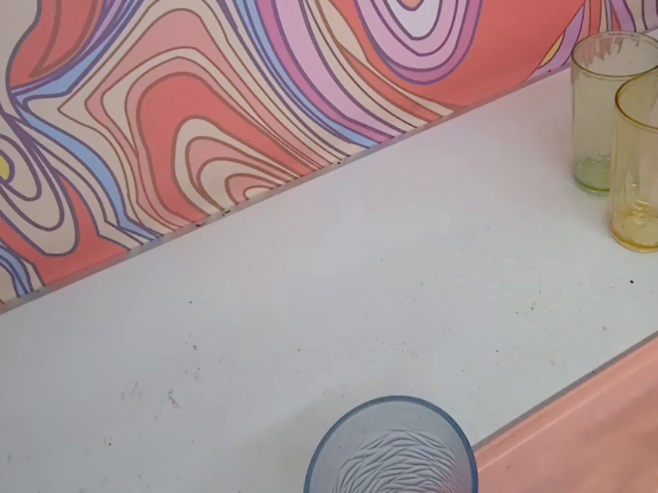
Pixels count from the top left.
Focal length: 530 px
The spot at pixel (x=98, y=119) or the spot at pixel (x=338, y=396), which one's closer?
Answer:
the spot at pixel (x=338, y=396)
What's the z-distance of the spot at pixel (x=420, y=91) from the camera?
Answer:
0.693m
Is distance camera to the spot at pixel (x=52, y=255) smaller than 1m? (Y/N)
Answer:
Y
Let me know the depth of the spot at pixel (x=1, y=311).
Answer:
0.665m
